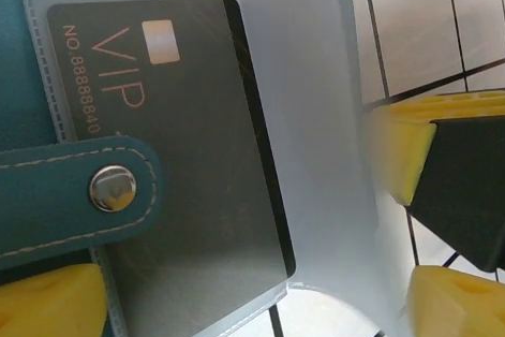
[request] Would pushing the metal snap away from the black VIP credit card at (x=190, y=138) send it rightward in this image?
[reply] No.
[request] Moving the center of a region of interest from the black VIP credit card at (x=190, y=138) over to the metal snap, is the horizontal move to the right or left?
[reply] Left.
